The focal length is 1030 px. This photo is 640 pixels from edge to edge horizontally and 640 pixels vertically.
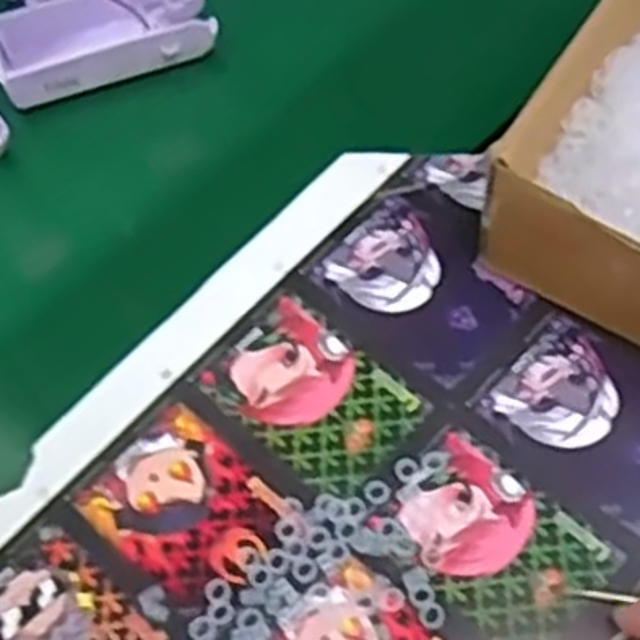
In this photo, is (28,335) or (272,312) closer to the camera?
(272,312)

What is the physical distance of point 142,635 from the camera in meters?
0.377

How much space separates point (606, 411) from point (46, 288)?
26.0 centimetres

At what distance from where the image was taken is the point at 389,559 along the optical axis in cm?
38.2

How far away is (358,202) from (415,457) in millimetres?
120

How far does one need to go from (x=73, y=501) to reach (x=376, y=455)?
0.119 metres

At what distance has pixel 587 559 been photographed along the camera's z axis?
377 mm

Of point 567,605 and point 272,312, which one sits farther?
point 272,312

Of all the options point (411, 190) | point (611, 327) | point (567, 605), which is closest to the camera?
point (567, 605)

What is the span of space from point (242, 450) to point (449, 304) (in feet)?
0.347

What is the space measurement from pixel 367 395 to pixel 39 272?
17.3 cm

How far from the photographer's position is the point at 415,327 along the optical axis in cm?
43.1

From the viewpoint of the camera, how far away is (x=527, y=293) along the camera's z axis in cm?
43.2

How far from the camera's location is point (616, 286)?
0.385 m

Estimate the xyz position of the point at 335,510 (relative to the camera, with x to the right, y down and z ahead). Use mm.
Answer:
(6, 72, 393)

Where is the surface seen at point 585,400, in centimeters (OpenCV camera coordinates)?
(10.5, 3.2, 40.8)

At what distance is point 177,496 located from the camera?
15.84 inches

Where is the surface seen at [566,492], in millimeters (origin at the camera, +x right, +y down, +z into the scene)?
(93, 66, 391)

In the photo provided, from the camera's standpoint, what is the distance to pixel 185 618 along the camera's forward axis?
37.8 cm

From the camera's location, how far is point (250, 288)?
442 millimetres

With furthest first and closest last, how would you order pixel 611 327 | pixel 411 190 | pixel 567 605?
1. pixel 411 190
2. pixel 611 327
3. pixel 567 605

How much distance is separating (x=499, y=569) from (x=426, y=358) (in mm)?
91

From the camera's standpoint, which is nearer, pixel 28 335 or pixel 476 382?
pixel 476 382
